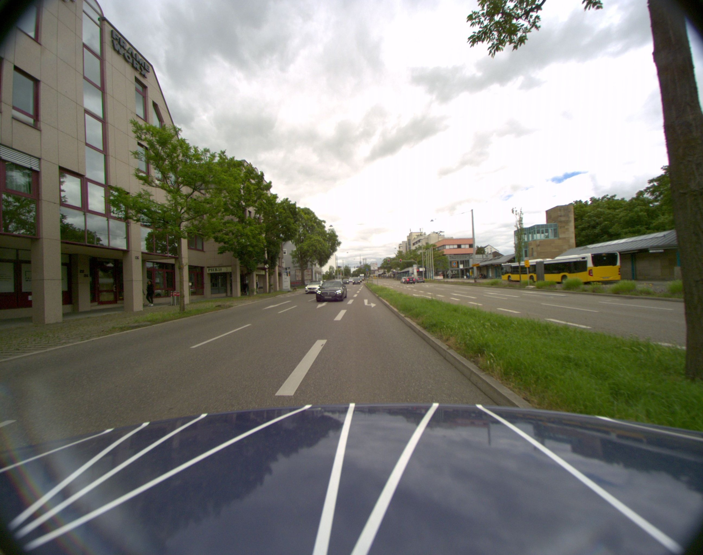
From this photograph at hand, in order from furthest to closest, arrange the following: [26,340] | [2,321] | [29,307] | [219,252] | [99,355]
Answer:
[219,252] > [29,307] > [2,321] > [26,340] > [99,355]

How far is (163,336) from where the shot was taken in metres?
7.88

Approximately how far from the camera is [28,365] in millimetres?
5335

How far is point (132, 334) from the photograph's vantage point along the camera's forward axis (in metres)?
8.08

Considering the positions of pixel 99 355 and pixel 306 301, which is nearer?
pixel 99 355

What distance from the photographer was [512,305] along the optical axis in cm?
1278

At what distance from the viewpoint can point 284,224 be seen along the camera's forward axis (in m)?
23.5

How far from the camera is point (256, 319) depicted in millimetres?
10763

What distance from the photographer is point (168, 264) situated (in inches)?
828

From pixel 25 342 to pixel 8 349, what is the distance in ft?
3.84

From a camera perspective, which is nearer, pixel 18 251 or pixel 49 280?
pixel 49 280

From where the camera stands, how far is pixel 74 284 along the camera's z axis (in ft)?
45.7

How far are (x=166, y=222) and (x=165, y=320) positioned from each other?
4.35 m

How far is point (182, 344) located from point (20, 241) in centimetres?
946

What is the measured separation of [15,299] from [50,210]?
5291mm

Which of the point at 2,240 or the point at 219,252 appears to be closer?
the point at 2,240

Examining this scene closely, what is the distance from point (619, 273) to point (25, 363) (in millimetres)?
36892

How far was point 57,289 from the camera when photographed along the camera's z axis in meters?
10.4

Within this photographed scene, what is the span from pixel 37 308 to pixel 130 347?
1153 cm

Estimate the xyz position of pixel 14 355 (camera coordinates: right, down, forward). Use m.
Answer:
(-8.17, 1.81, 5.97)

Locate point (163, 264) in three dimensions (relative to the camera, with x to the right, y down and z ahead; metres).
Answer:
(-15.56, -1.27, 20.31)

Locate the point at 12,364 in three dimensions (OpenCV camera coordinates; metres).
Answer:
(-7.31, 1.82, 5.31)

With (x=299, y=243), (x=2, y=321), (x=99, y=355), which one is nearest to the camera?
(x=99, y=355)
